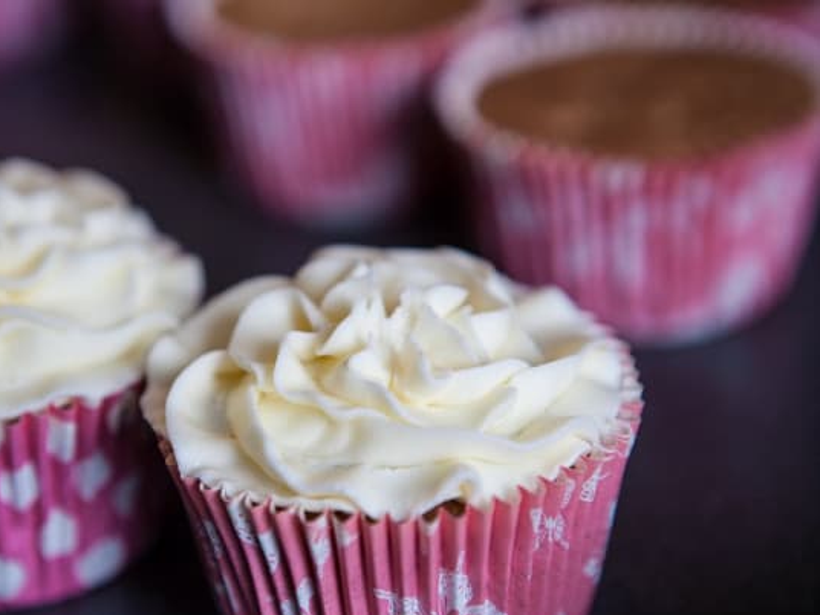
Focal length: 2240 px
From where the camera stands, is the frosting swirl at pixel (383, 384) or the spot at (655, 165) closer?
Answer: The frosting swirl at pixel (383, 384) is closer.
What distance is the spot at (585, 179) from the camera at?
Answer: About 38.3 cm from the camera.
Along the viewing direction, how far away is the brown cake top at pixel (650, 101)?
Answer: Close to 41.2 cm.
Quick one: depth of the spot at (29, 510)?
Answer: Depth: 33.4 cm.
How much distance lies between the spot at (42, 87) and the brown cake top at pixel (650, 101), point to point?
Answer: They're about 16.7 cm apart.
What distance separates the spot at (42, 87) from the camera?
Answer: Depth: 52.3 cm.
